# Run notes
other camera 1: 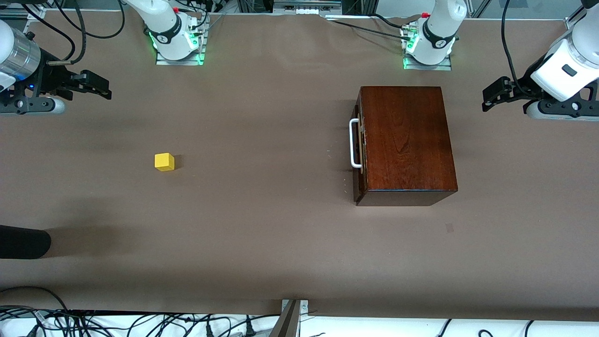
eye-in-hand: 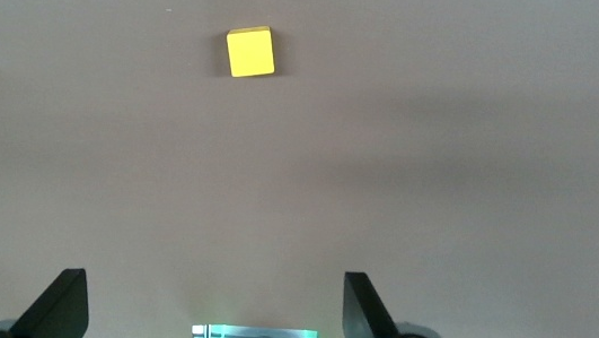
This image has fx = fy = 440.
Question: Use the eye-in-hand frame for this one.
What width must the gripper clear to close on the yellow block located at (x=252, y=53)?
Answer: approx. 5.2 centimeters

